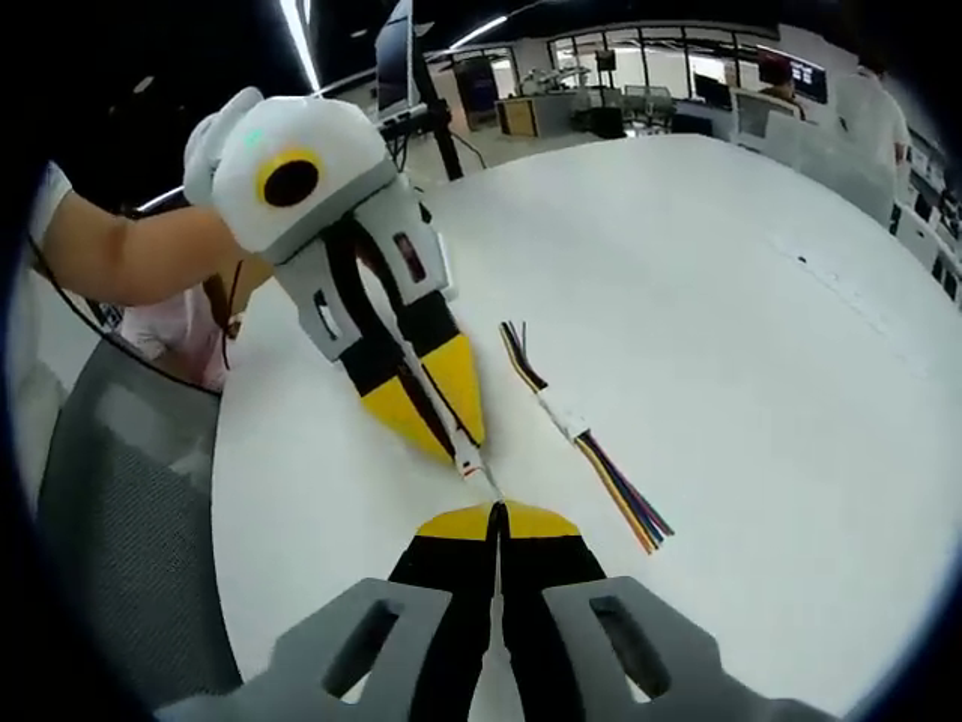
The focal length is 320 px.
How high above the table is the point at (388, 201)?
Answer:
Its height is 10.9 centimetres.
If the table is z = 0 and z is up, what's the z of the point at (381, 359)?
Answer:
It's 5.7 centimetres up.
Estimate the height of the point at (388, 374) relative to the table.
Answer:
Its height is 5.3 centimetres.
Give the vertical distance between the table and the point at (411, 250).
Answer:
It's 8.7 centimetres up.
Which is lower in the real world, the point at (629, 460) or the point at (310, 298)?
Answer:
The point at (629, 460) is lower.
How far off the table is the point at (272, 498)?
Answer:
It's 0.0 centimetres up.
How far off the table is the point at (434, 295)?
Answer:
Its height is 7.1 centimetres.
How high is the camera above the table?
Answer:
It's 14.6 centimetres up.
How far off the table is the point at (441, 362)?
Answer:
Its height is 5.2 centimetres.
